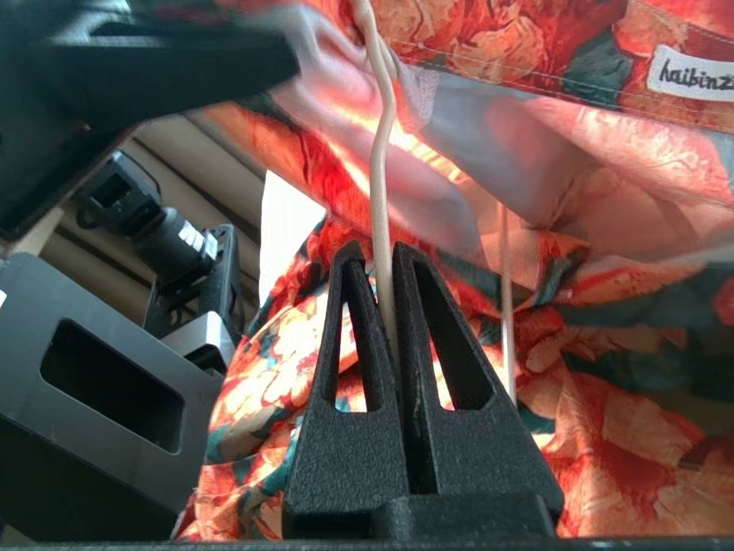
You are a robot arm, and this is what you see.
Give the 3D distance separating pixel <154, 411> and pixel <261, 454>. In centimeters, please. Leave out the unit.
13.5
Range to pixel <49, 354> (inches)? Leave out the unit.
14.9
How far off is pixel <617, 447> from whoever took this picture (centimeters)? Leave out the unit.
22.0
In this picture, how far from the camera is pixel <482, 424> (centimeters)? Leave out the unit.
7.8
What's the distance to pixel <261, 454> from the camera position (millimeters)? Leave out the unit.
377
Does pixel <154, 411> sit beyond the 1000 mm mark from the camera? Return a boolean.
false
